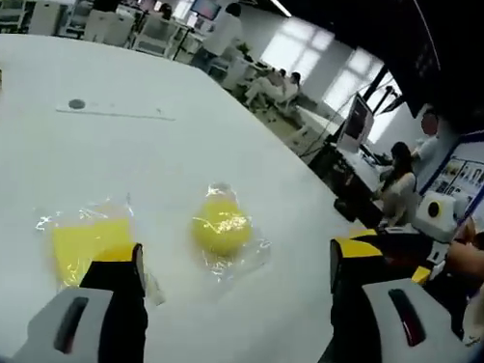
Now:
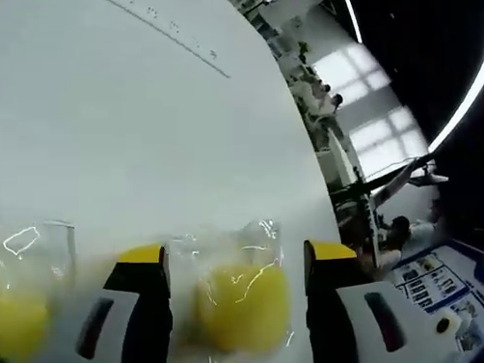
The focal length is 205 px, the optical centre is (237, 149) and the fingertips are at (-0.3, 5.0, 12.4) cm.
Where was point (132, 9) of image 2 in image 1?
[99, 110]
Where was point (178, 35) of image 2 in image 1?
[133, 111]
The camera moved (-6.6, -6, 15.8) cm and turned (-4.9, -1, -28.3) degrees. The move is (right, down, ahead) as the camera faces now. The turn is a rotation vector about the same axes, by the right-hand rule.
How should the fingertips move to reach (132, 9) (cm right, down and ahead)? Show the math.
In image 1: (99, 110)
Lens distortion: too large to triangulate
Depth by eye ≈ 18.7 cm
Right of the camera ≈ -13.3 cm
Down from the camera ≈ -17.7 cm
From the fingertips = (right, down, depth) − fingertips = (-13.3, -17.7, 18.7) − (-0.3, 5.0, 12.4) = (-13.0, -22.7, 6.3) cm
Would closing now pinch that exact spot? no
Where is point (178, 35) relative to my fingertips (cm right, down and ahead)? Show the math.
In image 1: (133, 111)
Lens distortion: too large to triangulate
Depth by eye ≈ 25.4 cm
Right of the camera ≈ -8.5 cm
Down from the camera ≈ -16.5 cm
From the fingertips = (right, down, depth) − fingertips = (-8.5, -16.5, 25.4) − (-0.3, 5.0, 12.4) = (-8.2, -21.5, 13.0) cm
Would closing now pinch that exact spot? no
